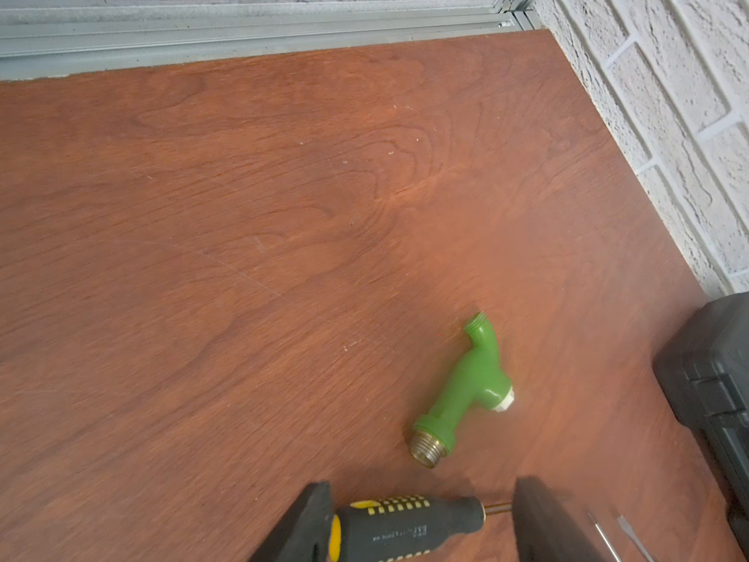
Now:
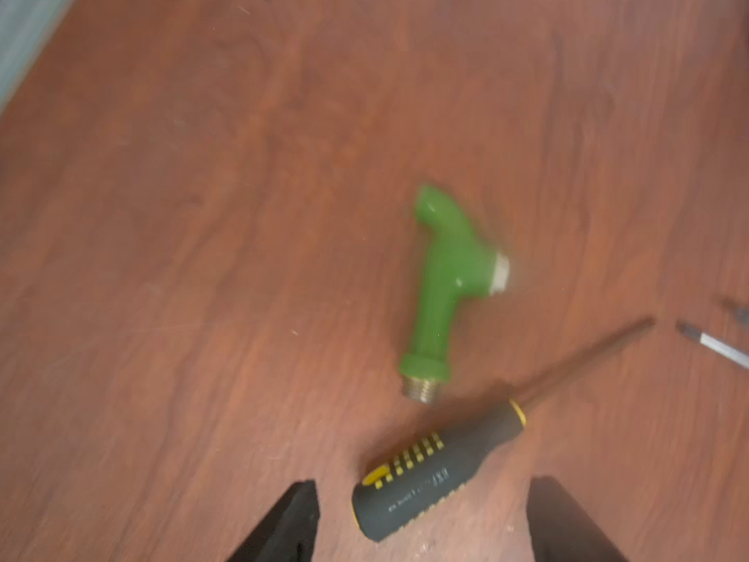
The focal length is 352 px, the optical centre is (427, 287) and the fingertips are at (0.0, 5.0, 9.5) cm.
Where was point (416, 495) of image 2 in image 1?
[398, 537]
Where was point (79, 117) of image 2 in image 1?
[280, 107]
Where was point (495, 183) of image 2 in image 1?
[512, 340]
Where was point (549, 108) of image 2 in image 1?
[554, 318]
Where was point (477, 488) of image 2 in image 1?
out of view
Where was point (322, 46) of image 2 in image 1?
[449, 191]
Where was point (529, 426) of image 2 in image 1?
[482, 529]
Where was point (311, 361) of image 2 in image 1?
[345, 379]
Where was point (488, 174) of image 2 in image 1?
[511, 332]
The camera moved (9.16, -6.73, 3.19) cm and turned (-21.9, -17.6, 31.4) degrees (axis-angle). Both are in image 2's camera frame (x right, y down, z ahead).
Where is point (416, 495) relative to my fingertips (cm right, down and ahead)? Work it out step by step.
Same point in image 1: (398, 537)
Lens distortion: small
Without the rotation = (398, 537) rotated by (21.9, 17.6, -31.4) degrees = (589, 340)
Parallax in x = 589 − 416 = 173 px
Pixels from centre = 589 − 427 = 162 px
Depth = (focal length × move right − pixels from centre × move ahead) / parallax = (352 × 9.16 − 162 × 3.19) / 173 = (3224.32 − 516.78) / 173 = 2707.54 / 173 = 15.7 cm
Right of the camera ≈ -0.5 cm
Down from the camera ≈ 8.7 cm
From the fingertips = (right, down, depth) − fingertips = (-0.5, 8.7, 15.7) − (0.0, 5.0, 9.5) = (-0.5, 3.7, 6.2) cm
Between the fingers? no
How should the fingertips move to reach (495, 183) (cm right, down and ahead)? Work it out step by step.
Same point in image 1: (512, 340)
Lens distortion: small
Without the rotation = (512, 340) rotated by (21.9, 17.6, -31.4) degrees = (621, 111)
Parallax in x = 621 − 495 = 126 px
Pixels from centre = 621 − 427 = 194 px
Depth = (focal length × move right − pixels from centre × move ahead) / parallax = (352 × 9.16 − 194 × 3.19) / 126 = (3224.32 − 618.86) / 126 = 2605.46 / 126 = 20.7 cm
Right of the camera ≈ 4.0 cm
Down from the camera ≈ -5.7 cm
From the fingertips = (right, down, depth) − fingertips = (4.0, -5.7, 20.7) − (0.0, 5.0, 9.5) = (4.0, -10.7, 11.2) cm
Between the fingers? no
